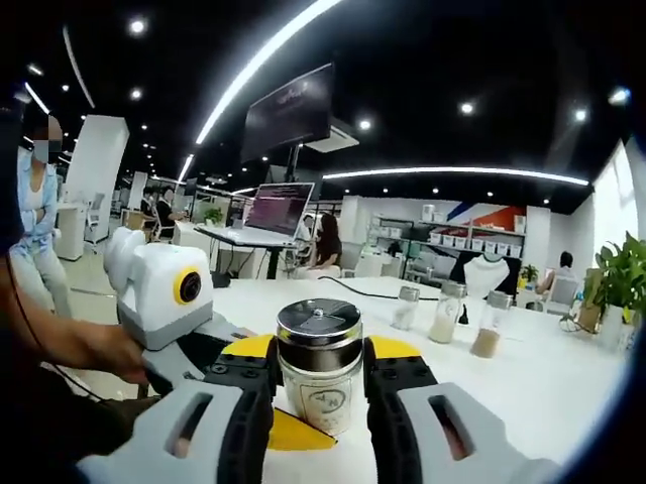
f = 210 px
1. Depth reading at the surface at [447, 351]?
1.0 feet from the camera.
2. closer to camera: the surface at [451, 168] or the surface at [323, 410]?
The surface at [323, 410], it seems.
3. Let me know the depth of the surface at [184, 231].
The surface at [184, 231] sits about 5.5 feet away.
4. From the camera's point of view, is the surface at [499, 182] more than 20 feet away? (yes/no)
no
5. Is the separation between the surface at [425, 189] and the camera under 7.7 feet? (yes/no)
no
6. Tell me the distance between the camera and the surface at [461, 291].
Close to 1.1 feet.
